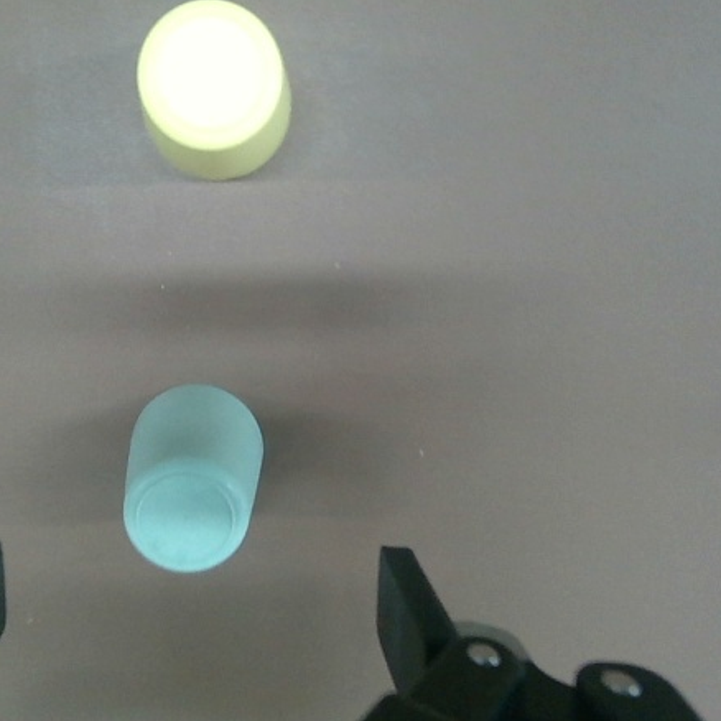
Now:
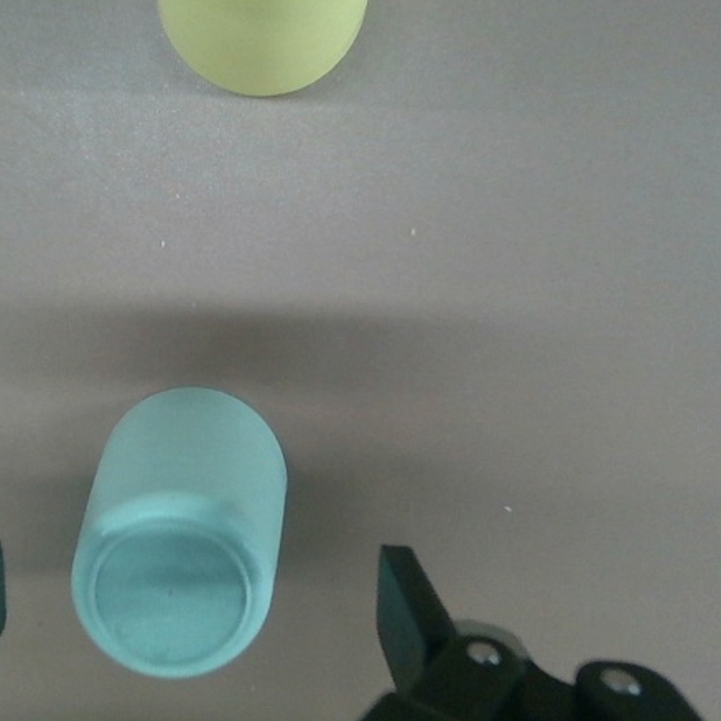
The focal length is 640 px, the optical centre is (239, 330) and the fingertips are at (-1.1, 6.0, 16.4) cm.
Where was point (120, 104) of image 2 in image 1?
[124, 191]
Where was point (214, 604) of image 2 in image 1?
[214, 523]
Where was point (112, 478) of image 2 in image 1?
[143, 449]
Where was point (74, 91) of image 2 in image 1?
[90, 186]
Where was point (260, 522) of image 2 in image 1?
[242, 473]
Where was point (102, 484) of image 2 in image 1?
[136, 453]
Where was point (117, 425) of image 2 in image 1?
[143, 410]
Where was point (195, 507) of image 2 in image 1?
[198, 465]
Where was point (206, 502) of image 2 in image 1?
[206, 463]
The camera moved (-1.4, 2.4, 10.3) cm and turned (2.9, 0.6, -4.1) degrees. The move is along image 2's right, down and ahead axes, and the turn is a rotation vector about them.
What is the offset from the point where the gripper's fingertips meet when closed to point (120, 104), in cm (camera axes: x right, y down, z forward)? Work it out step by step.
In image 1: (124, 191)
Lens distortion: small
Without the rotation = (124, 191) rotated by (-2.9, -0.6, 4.1) degrees = (127, 216)
Parallax in y = 216 - 104 = 112 px
Pixels from centre = 216 - 330 = -114 px
Depth = (focal length * move down - pixels from centre * move ahead) / parallax = (640 * 2.4 - (-114) * 10.3) / 112 = (1536 - (-1174.2)) / 112 = 2710.2 / 112 = 24.2 cm
Right of the camera = (x - centre x) * depth / focal length = (120 - 239) * 24.2 / 640 = -4.5 cm
Down from the camera = (y - centre y) * depth / focal length = (104 - 330) * 24.2 / 640 = -8.5 cm
From the fingertips = (right, down, depth) - fingertips = (-4.5, -8.5, 24.2) - (-1.1, 6.0, 16.4) = (-3.4, -14.5, 7.8) cm
Between the fingers? no
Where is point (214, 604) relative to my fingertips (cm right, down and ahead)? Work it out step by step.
In image 1: (214, 523)
Lens distortion: small
Without the rotation = (214, 523) rotated by (-2.9, -0.6, 4.1) degrees = (192, 556)
Parallax in y = 556 - 604 = -48 px
Pixels from centre = 556 - 330 = 226 px
Depth = (focal length * move down - pixels from centre * move ahead) / parallax = (640 * 2.4 - 226 * 10.3) / (-48) = (1536 - 2327.8) / (-48) = -791.8 / (-48) = 16.5 cm
Right of the camera = (x - centre x) * depth / focal length = (214 - 239) * 16.5 / 640 = -0.6 cm
Down from the camera = (y - centre y) * depth / focal length = (604 - 330) * 16.5 / 640 = 7.1 cm
From the fingertips = (right, down, depth) - fingertips = (-0.6, 7.1, 16.5) - (-1.1, 6.0, 16.4) = (0.5, 1.1, 0.1) cm
Between the fingers? maybe
